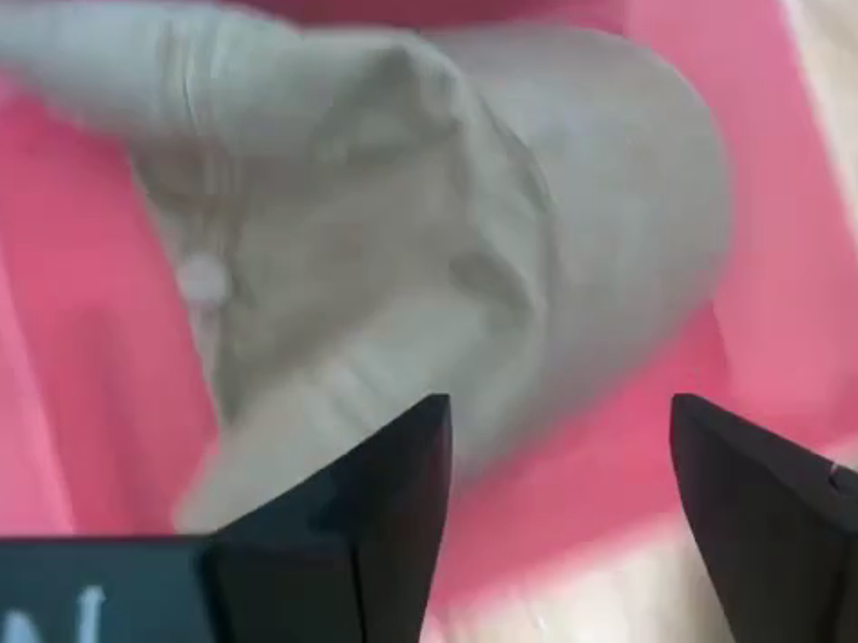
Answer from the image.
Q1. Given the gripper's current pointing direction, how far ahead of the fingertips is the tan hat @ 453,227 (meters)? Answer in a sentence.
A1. The gripper's remaining advance to be level with the tan hat @ 453,227 is 0.063 m.

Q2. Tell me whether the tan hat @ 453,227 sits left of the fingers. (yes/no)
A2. Yes.

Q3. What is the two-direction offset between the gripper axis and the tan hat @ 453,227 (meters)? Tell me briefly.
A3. Shift 0.026 m left and 0.025 m up.

